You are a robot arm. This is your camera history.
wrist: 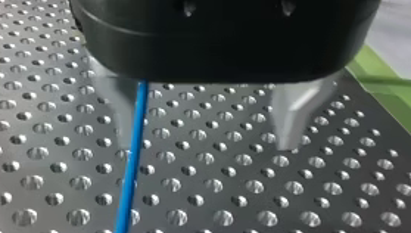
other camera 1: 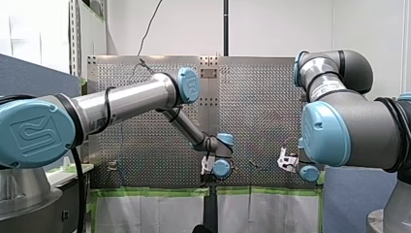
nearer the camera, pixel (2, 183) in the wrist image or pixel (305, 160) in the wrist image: pixel (2, 183) in the wrist image
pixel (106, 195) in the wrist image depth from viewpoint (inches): 7.5
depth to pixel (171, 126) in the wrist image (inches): 9.5
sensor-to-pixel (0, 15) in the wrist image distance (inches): 12.7
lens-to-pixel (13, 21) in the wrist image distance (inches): 12.5
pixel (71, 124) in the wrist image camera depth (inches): 8.9
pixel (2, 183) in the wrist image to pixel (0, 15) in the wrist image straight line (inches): 7.3
